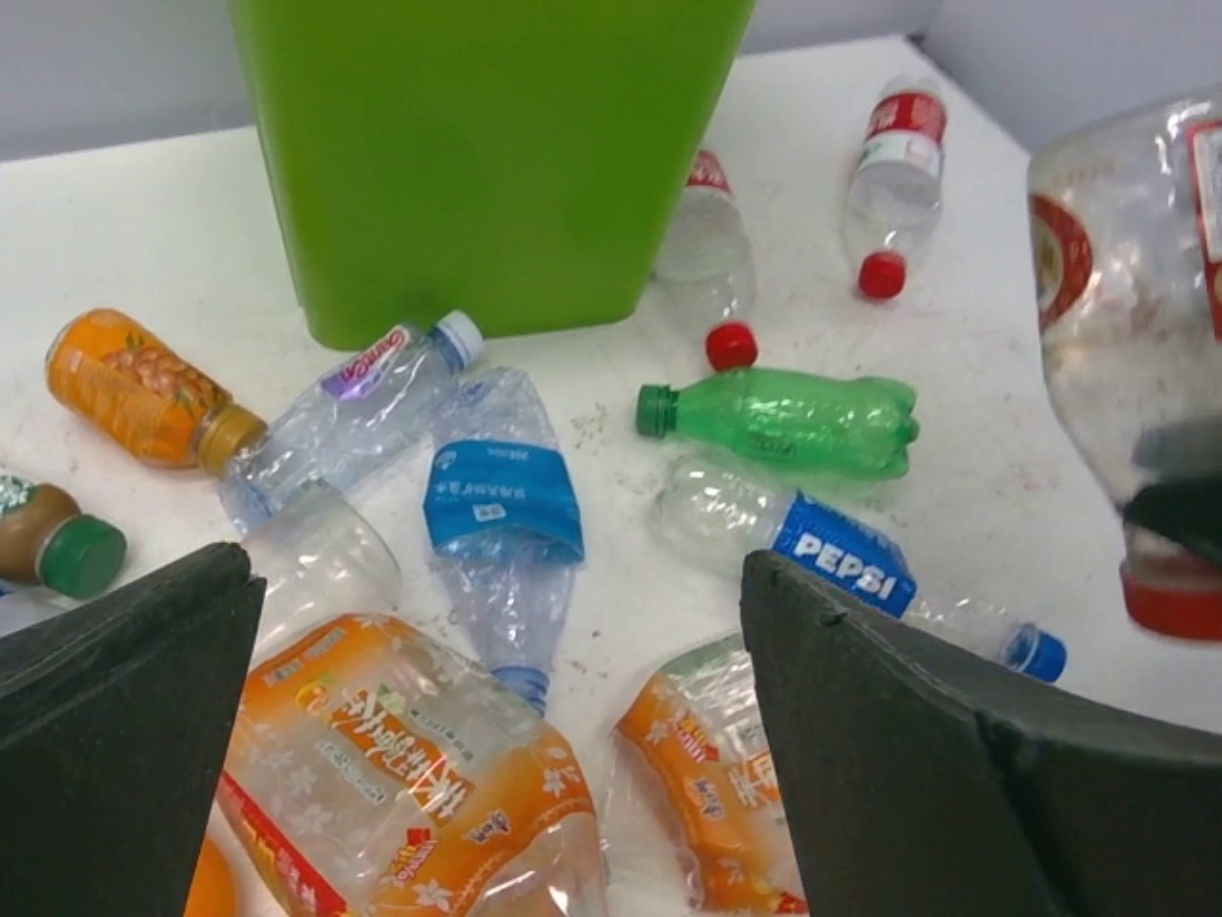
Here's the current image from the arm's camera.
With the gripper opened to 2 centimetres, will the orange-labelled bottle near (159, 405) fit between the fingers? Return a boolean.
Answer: False
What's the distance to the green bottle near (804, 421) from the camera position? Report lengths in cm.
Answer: About 47.3 centimetres
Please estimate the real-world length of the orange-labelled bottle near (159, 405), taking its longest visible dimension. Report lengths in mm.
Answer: About 114 millimetres
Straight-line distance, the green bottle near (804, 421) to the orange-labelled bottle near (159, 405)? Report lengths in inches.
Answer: About 14.0 inches
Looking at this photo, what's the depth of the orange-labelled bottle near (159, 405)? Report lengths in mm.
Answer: About 434 millimetres
